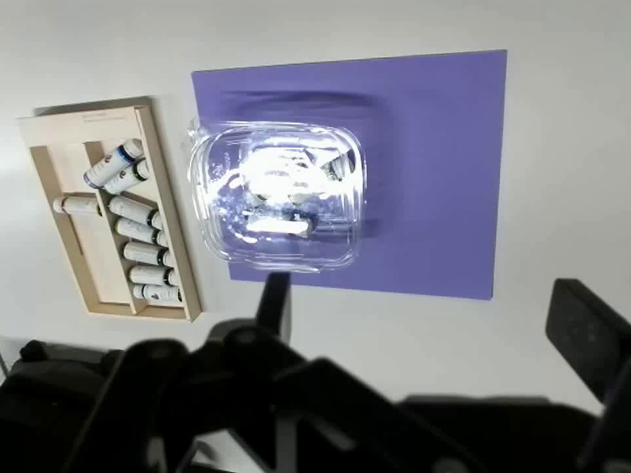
distance camera to the white table at (607,163): 17 in
camera depth of the purple mat at (436,178): 20 in
which farther the surface at (351,334) or the surface at (50,332): The surface at (50,332)
